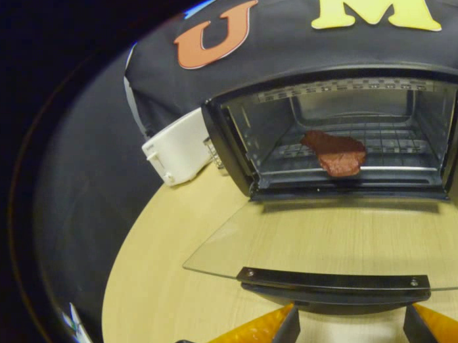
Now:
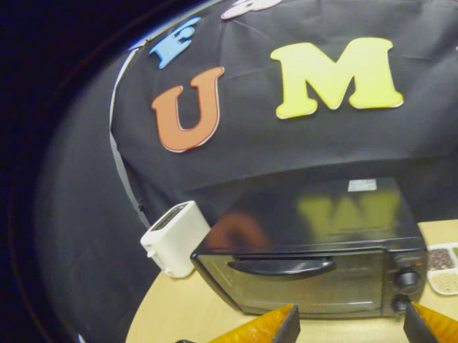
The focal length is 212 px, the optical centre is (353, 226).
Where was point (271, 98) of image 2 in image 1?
[306, 14]
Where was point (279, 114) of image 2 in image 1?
[314, 25]
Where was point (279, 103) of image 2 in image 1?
[315, 17]
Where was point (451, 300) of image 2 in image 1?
out of view
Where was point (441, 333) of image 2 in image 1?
on the gripper
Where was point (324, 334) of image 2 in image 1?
[370, 221]
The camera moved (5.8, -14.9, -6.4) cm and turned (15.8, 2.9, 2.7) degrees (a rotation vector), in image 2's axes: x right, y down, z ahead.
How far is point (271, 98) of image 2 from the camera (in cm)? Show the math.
Match in image 1: (306, 14)
Lens distortion: too large to triangulate
Depth ≈ 44.5 cm
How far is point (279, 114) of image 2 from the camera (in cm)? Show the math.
Match in image 1: (314, 25)
Lens distortion: too large to triangulate
Depth ≈ 47.8 cm
